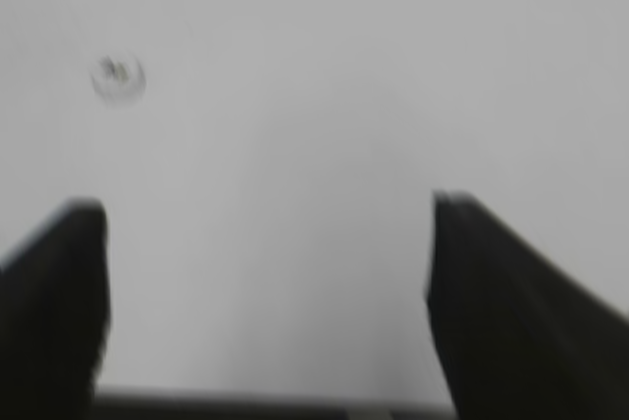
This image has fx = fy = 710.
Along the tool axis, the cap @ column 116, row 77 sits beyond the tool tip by 29.4 cm.
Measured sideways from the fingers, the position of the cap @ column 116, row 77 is 8.9 cm to the left.
